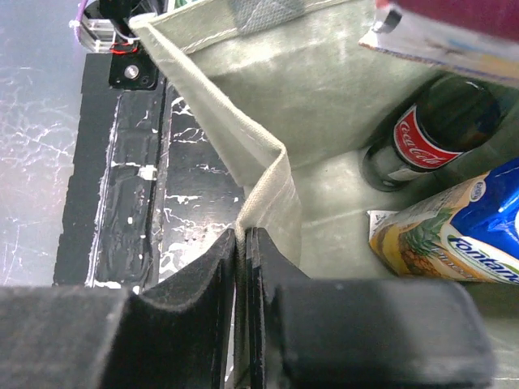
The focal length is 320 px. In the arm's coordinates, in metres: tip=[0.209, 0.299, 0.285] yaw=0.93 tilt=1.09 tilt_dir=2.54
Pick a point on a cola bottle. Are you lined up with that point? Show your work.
Cola bottle: at (458, 113)
Going straight down, the gripper lands at: (242, 233)
Offset right in the image ≈ 0.151 m
Offset up in the image ≈ 0.093 m
Image right, in the arm's axes = (cos(yaw), sin(yaw)) = (cos(0.93), sin(0.93)) = (0.598, 0.802)
Image up, in the arm's axes = (-sin(yaw), cos(yaw)) = (-0.802, 0.598)
Move = offset right * image right + offset up * image up = 0.151 * (0.598, 0.802) + 0.093 * (-0.802, 0.598) = (0.016, 0.177) m
New position = tip + move = (0.209, 0.299) + (0.016, 0.177) = (0.225, 0.476) m
Distance to move = sqrt(0.016^2 + 0.177^2) = 0.178 m
Lined up (within 0.02 m)? 0.178 >= 0.02, so no
